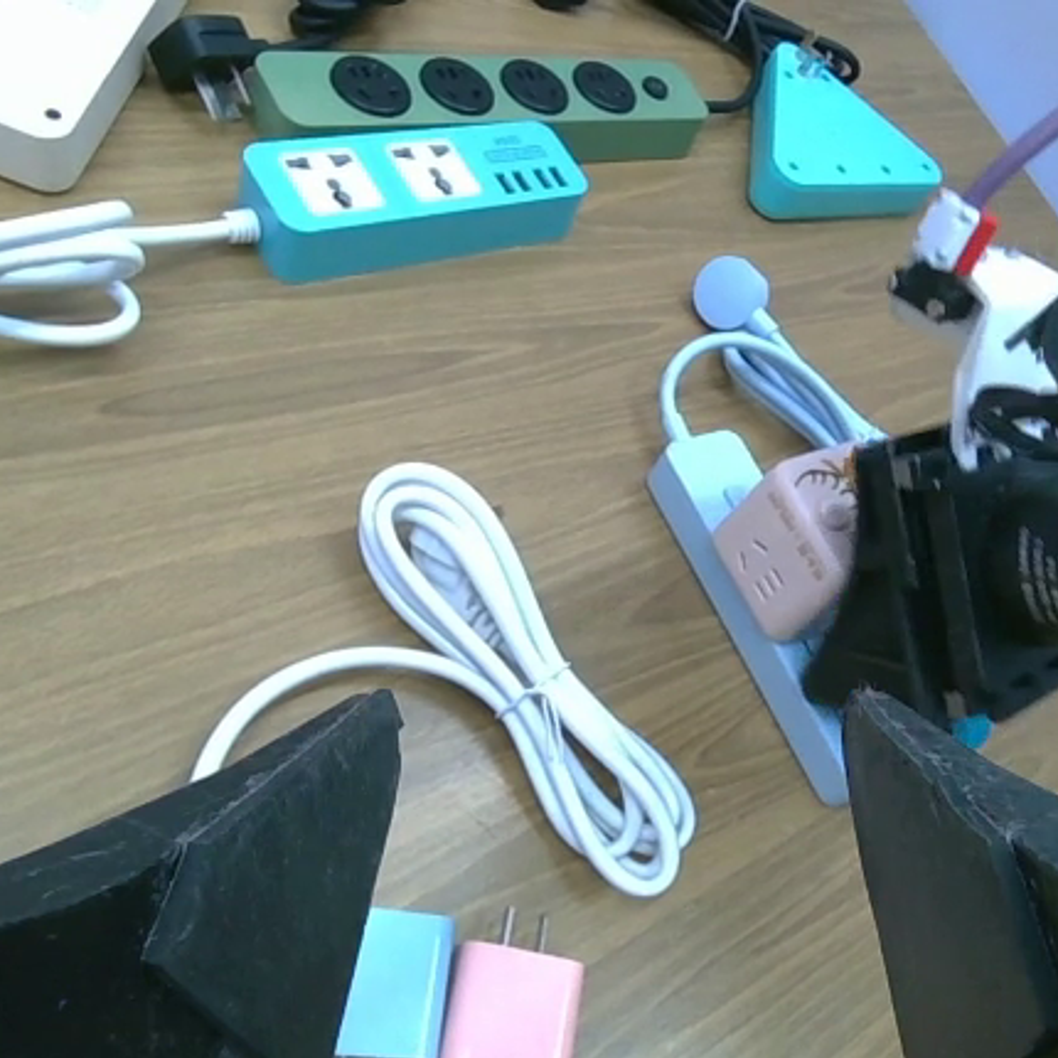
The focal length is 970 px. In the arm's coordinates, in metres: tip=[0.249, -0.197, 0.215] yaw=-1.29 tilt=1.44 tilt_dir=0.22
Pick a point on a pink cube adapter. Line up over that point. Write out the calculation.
Pink cube adapter: at (513, 1014)
Spot straight below the gripper: (395, 938)
Gap right in the picture ≈ 0.039 m
Gap up in the picture ≈ -0.019 m
Picture right, in the arm's axes = (cos(yaw), sin(yaw)) = (cos(-1.29), sin(-1.29)) = (0.277, -0.961)
Picture up, in the arm's axes = (-sin(yaw), cos(yaw)) = (0.961, 0.277)
Move = gap right × picture right + gap up × picture up = 0.039 × (0.277, -0.961) + (-0.019) × (0.961, 0.277) = (-0.007, -0.043) m
Goal = tip + move = (0.249, -0.197) + (-0.007, -0.043) = (0.242, -0.240) m
Distance to move = √((-0.007)² + (-0.043)²) = 0.044 m
Lined up already (within 0.02 m)? 0.044 ≥ 0.02, so no
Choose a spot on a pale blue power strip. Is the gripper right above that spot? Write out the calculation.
Pale blue power strip: at (365, 202)
Spot straight below the gripper: (395, 938)
Gap right in the picture ≈ -0.054 m
Gap up in the picture ≈ 0.295 m
Picture right, in the arm's axes = (cos(yaw), sin(yaw)) = (cos(-1.29), sin(-1.29)) = (0.277, -0.961)
Picture up, in the arm's axes = (-sin(yaw), cos(yaw)) = (0.961, 0.277)
Move = gap right × picture right + gap up × picture up = -0.054 × (0.277, -0.961) + 0.295 × (0.961, 0.277) = (0.269, 0.134) m
Goal = tip + move = (0.249, -0.197) + (0.269, 0.134) = (0.518, -0.063) m
Distance to move = √(0.269² + 0.134²) = 0.301 m
Lined up (within 0.02 m)? 0.301 ≥ 0.02, so no
